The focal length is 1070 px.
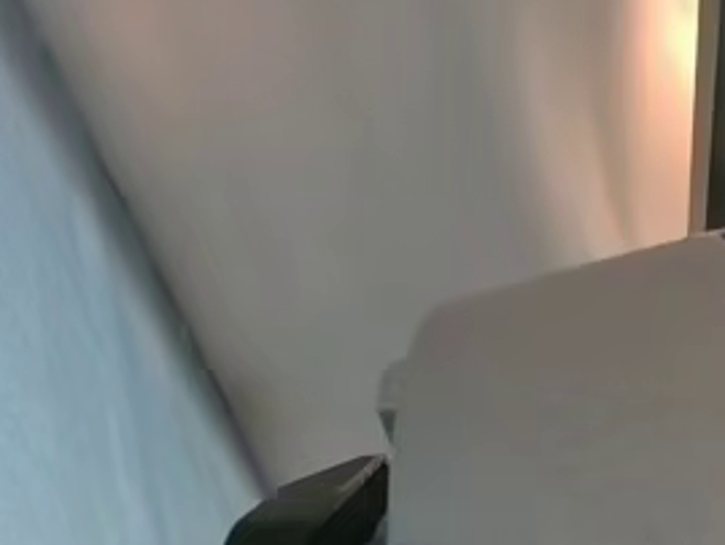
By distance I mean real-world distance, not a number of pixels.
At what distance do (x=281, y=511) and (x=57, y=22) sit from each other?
565 mm

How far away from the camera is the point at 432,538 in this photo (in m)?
0.071

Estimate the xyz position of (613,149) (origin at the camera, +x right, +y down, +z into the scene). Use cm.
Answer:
(17.4, -8.5, 73.2)

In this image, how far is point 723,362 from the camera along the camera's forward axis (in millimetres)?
74

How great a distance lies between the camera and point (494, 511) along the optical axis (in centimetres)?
7.1

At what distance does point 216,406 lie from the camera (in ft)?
2.694

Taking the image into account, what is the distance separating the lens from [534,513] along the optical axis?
2.74 inches

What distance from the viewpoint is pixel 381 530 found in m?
0.084

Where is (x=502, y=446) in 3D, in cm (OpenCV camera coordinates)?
(1.0, 1.2, 7.4)

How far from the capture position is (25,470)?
42.3 centimetres

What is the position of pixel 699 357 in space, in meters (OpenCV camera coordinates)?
(0.024, 0.006, 0.075)

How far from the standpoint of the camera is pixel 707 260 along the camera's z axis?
83mm

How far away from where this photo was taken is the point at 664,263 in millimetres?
86
